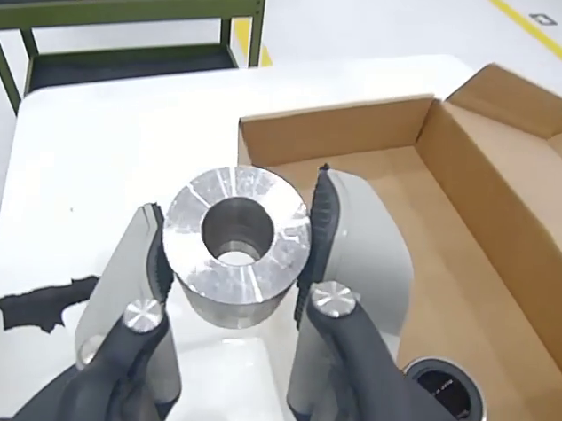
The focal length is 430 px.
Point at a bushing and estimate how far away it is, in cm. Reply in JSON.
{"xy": [236, 277], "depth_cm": 10.5}
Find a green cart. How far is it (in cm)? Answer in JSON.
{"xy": [173, 7], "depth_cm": 97.9}
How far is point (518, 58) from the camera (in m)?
1.677
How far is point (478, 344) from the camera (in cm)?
33.1
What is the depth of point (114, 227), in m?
0.397
